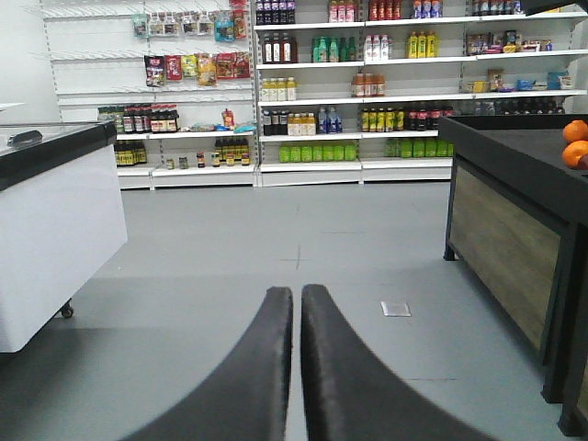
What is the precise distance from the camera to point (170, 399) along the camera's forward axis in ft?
4.94

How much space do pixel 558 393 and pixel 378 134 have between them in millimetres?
2775

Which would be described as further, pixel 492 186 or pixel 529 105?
pixel 529 105

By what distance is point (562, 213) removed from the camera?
3.949 feet

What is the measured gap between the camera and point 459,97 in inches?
149.77

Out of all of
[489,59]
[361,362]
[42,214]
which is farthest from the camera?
[489,59]

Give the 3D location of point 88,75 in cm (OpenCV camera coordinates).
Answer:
(-181.8, -117.8, 415.5)

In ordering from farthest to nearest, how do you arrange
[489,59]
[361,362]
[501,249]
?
[489,59], [501,249], [361,362]

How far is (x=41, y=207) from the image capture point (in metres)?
1.34

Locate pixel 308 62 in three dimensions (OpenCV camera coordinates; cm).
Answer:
(15.9, -127.6, 403.8)

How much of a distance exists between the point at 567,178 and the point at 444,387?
0.79 metres

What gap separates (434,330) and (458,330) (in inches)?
3.80

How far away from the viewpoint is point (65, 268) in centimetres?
147.8

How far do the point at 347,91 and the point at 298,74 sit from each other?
469 millimetres

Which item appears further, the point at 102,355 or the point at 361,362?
the point at 102,355

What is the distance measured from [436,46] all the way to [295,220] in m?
1.97

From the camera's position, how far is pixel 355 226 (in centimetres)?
298.7

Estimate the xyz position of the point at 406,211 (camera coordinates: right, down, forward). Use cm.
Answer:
(82.5, 4.2, 323.0)

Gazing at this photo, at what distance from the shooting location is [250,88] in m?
4.12

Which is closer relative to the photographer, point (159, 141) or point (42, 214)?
point (42, 214)

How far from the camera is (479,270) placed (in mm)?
1983

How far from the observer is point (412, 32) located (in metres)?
3.84

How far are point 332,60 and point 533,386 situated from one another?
2942 millimetres
